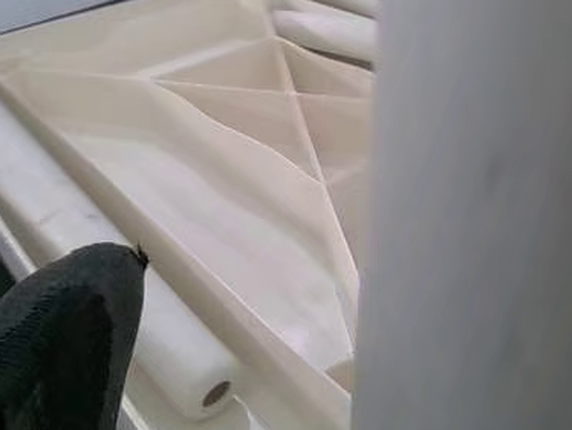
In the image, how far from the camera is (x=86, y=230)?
22.6 centimetres

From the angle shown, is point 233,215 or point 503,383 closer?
point 503,383

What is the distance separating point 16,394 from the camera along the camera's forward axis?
0.212 feet

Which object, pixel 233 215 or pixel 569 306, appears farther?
pixel 233 215

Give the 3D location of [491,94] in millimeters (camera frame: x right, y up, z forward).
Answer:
(17, 10, 52)

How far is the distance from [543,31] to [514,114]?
0.015 metres

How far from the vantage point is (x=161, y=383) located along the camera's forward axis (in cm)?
17.9

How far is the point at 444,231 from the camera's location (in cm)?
5.6

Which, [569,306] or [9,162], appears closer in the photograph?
[569,306]

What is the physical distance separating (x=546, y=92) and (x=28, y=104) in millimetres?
335

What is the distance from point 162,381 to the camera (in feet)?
0.585

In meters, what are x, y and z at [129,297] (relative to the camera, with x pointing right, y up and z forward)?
(-0.021, -0.011, 0.086)

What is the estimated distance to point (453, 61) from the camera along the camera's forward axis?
0.212ft

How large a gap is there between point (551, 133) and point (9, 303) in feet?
0.209

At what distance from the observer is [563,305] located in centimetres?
5.5

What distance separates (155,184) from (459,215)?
0.802ft

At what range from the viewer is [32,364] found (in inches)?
2.67

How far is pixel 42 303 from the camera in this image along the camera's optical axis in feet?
0.246

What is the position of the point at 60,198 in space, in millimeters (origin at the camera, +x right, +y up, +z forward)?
(-88, 7, 241)

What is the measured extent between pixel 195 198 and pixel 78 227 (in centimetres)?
6.2

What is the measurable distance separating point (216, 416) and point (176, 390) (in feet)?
0.044
